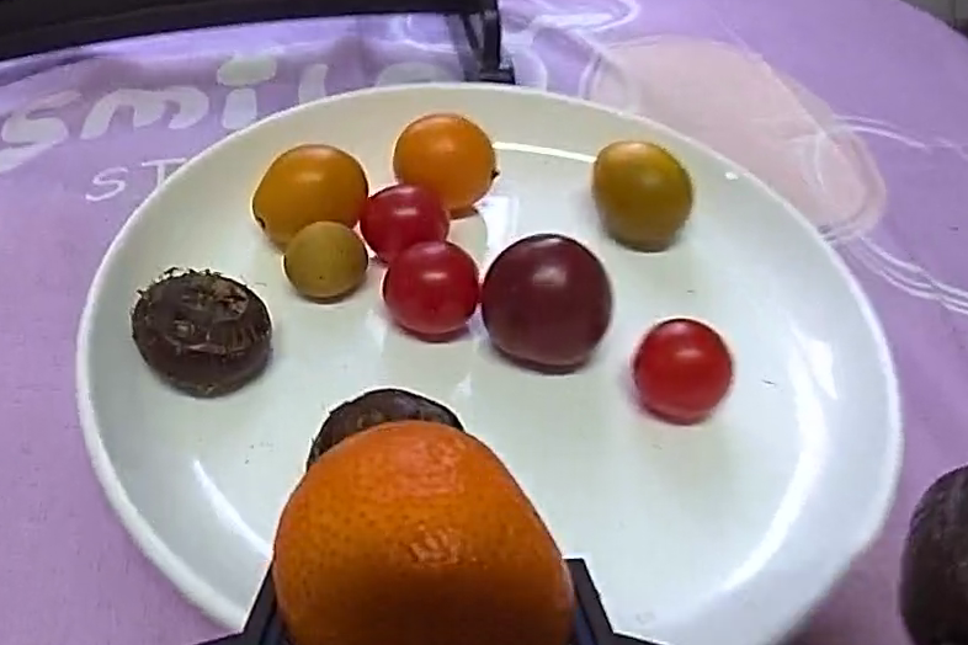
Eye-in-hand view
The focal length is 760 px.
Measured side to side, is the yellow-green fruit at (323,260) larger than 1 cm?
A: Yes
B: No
A
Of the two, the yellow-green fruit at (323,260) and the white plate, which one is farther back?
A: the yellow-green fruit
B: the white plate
A
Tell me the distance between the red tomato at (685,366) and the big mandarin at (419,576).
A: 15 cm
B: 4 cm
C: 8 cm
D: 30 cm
A
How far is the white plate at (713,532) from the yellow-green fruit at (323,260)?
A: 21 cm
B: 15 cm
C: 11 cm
B
